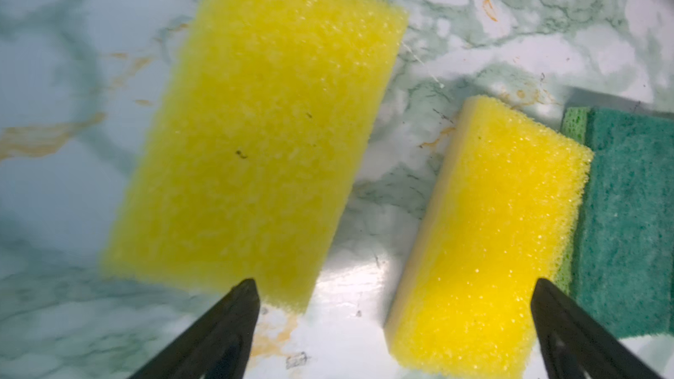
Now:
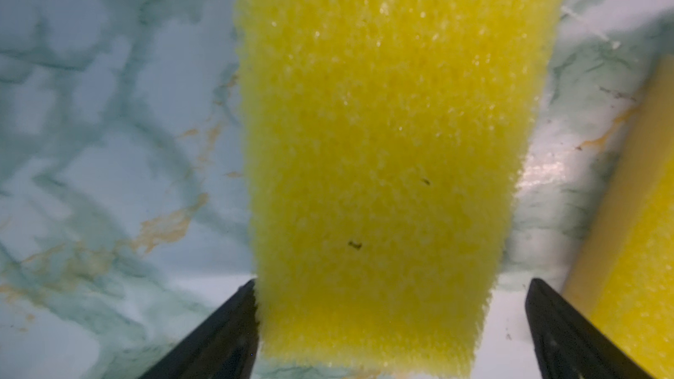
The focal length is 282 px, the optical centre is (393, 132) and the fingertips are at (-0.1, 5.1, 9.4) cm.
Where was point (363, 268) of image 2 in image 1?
[241, 177]
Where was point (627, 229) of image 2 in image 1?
[441, 197]
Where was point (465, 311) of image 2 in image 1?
[315, 234]
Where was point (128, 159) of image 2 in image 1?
[35, 61]
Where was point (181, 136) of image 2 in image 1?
[107, 55]
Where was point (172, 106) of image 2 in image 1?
[111, 29]
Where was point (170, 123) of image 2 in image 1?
[101, 42]
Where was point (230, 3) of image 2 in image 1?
out of view
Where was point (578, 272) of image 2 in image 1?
[415, 245]
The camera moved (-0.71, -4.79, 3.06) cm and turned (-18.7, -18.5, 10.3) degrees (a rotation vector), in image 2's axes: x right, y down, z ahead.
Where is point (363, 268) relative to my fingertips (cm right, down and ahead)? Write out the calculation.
Same point in image 1: (241, 177)
Lens distortion: small
Corrected for the turn = (241, 177) rotated by (18.7, 18.5, -10.3) degrees = (346, 100)
Shift in y = 100 − 268 = -168 px
Pixels from centre = 100 − 132 = -32 px
Depth = (focal length × move down − pixels from centre × move ahead) ÷ shift = (282 × (-4.79) − (-32) × 3.06) ÷ (-168) = (-1350.78 − (-97.92)) ÷ (-168) = -1252.86 ÷ (-168) = 7.5 cm
Right of the camera ≈ -0.8 cm
Down from the camera ≈ 3.4 cm
From the fingertips = (right, down, depth) − fingertips = (-0.8, 3.4, 7.5) − (-0.1, 5.1, 9.4) = (-0.7, -1.7, -1.9) cm
Between the fingers? no
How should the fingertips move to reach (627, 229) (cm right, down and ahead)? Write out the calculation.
Same point in image 1: (441, 197)
Lens distortion: small
Corrected for the turn = (441, 197) rotated by (18.7, 18.5, -10.3) degrees = (546, 86)
Shift in y = 86 − 229 = -143 px
Pixels from centre = 86 − 132 = -46 px
Depth = (focal length × move down − pixels from centre × move ahead) ÷ shift = (282 × (-4.79) − (-46) × 3.06) ÷ (-143) = (-1350.78 − (-140.76)) ÷ (-143) = -1210.02 ÷ (-143) = 8.5 cm
Right of the camera ≈ 7.0 cm
Down from the camera ≈ 2.7 cm
From the fingertips = (right, down, depth) − fingertips = (7.0, 2.7, 8.5) − (-0.1, 5.1, 9.4) = (7.1, -2.4, -0.9) cm
Between the fingers? no
